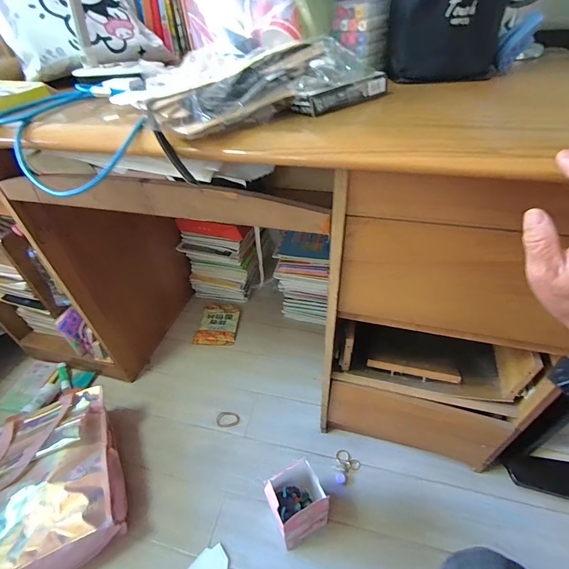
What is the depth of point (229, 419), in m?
0.88
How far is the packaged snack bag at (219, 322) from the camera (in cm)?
114.2
